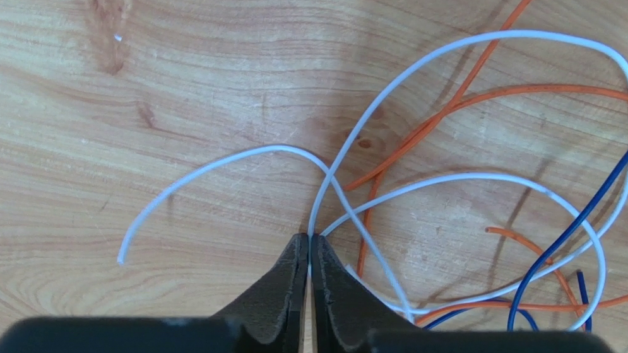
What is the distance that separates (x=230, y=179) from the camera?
147mm

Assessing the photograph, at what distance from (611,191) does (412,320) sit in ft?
0.268

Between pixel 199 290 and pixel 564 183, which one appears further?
pixel 199 290

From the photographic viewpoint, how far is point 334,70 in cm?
13.2

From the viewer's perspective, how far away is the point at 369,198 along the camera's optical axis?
0.143m

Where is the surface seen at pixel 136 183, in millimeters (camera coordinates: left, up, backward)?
(66, -3, -151)

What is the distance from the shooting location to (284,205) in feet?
0.486

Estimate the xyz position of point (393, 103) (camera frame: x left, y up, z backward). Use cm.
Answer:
(-2.6, 2.3, -13.4)

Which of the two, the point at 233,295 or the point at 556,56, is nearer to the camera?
the point at 556,56

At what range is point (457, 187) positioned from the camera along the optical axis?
140 mm

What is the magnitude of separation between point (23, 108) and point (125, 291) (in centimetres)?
8.0

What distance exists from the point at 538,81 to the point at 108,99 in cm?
14.2

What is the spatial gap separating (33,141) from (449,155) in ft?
0.491

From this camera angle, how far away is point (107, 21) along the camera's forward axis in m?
0.134

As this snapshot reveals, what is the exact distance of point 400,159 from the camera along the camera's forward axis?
0.457 feet

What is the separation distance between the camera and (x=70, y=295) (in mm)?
170

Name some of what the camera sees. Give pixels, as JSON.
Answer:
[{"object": "white cable", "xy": [507, 34]}]

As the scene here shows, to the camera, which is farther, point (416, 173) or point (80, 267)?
point (80, 267)
